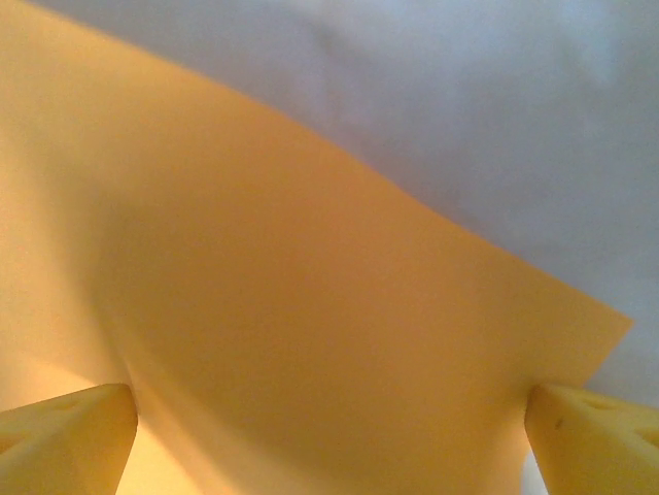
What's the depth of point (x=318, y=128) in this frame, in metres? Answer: 0.083 m
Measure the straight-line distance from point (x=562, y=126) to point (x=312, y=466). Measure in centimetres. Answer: 9.7 cm
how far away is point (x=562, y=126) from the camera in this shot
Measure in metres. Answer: 0.078 m
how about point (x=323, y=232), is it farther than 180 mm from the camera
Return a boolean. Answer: false
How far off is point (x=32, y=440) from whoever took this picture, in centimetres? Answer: 6.6 cm
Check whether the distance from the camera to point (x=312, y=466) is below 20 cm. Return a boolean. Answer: true
